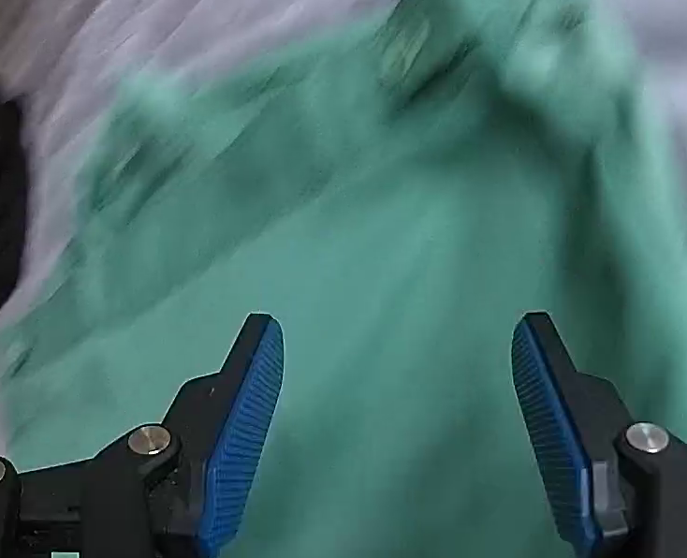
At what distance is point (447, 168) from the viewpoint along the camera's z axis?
0.581 feet

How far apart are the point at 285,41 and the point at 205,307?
13.0cm

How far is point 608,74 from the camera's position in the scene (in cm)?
14.6

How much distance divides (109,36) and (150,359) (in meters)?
0.316

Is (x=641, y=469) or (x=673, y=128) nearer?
(x=641, y=469)

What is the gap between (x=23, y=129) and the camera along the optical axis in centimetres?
60.2

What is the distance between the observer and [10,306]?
49.6cm

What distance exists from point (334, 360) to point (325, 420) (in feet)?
0.073

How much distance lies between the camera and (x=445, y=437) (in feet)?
0.571

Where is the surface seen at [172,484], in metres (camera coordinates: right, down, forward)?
(-0.025, 0.030, 0.078)

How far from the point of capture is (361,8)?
0.739 feet

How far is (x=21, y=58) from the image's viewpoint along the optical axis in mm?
679

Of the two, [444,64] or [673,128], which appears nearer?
[673,128]

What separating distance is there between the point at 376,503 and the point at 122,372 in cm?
19.0

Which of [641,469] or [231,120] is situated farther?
[231,120]

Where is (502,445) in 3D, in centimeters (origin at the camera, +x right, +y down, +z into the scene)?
(4.5, 5.0, 16.1)

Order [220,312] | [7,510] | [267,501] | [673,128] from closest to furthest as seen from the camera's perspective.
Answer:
[7,510]
[673,128]
[267,501]
[220,312]

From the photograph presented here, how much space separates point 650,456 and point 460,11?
0.157 metres

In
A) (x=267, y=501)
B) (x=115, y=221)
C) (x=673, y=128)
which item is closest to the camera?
(x=673, y=128)

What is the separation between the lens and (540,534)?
151 mm

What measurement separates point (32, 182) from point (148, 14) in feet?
0.871

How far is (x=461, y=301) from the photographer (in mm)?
171

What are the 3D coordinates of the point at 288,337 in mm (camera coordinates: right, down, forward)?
(-21, 23, 219)
